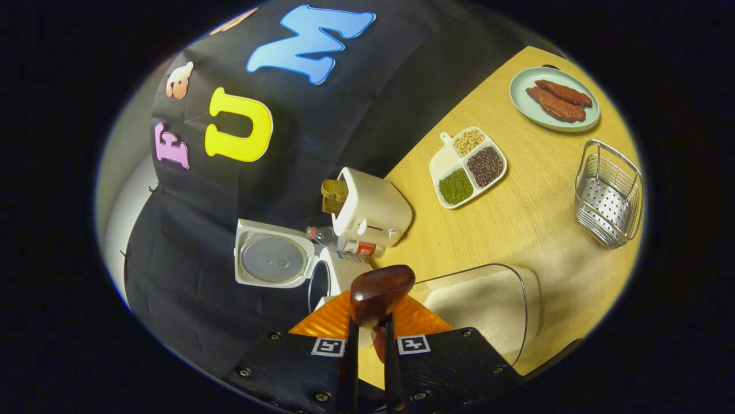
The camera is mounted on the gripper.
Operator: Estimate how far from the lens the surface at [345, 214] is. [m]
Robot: I'd say 0.390 m.
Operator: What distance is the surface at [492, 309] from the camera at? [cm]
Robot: Close to 17.7 cm.
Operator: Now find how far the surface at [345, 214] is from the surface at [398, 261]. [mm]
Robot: Around 191 mm, point to point.
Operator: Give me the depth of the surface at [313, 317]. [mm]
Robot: The depth is 89 mm.
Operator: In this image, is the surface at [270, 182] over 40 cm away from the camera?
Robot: Yes.
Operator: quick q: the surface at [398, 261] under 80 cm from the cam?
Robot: Yes.
